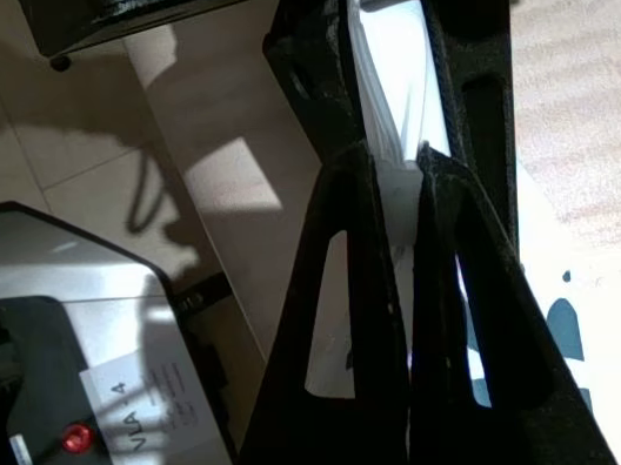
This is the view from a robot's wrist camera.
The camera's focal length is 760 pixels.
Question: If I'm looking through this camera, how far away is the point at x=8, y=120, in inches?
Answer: 40.1 in from the camera.

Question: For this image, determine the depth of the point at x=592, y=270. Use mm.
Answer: 225 mm or so.

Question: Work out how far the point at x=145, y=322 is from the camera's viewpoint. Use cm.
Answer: Close to 73.5 cm.

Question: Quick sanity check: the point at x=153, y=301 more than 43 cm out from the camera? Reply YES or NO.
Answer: YES

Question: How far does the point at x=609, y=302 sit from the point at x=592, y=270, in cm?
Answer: Estimated: 1.1 cm.

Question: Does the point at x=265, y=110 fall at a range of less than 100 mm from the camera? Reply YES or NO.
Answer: NO

